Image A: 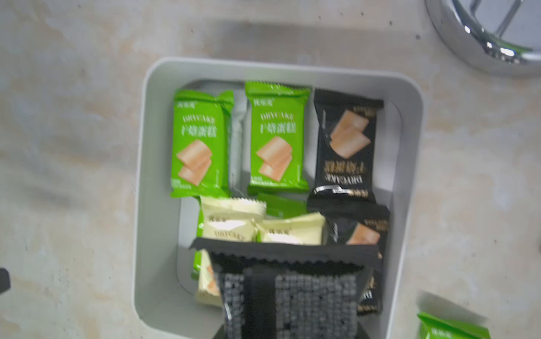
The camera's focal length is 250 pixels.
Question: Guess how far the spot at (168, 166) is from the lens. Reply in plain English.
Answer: The spot at (168, 166) sits 212 millimeters from the camera.

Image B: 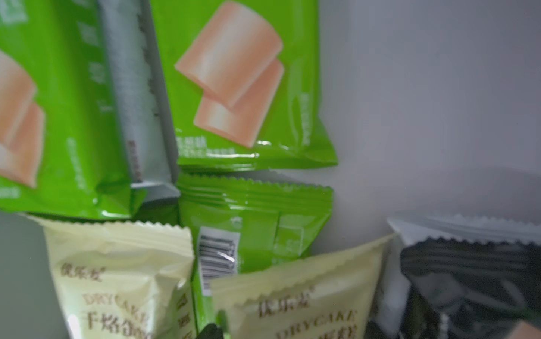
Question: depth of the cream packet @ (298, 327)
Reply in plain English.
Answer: The cream packet @ (298, 327) has a depth from the camera of 71 millimeters.

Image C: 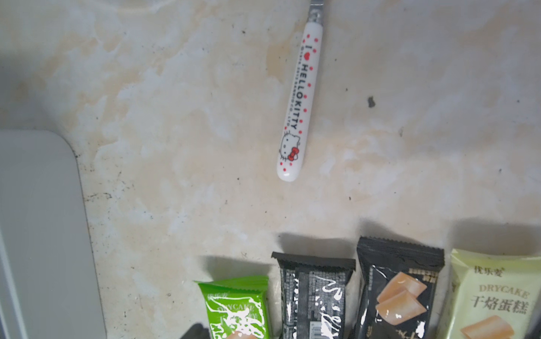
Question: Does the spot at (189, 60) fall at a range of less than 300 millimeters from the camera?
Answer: Yes.

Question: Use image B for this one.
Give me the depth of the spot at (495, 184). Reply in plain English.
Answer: The camera is separated from the spot at (495, 184) by 73 millimeters.

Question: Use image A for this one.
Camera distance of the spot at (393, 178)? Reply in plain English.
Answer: Along the camera's viewing axis, the spot at (393, 178) is 196 millimeters out.

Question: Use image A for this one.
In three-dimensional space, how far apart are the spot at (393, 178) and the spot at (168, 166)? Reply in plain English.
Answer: Taking depth into account, the spot at (393, 178) and the spot at (168, 166) are 183 millimeters apart.

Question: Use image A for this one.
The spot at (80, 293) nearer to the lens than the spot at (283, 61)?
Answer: No.

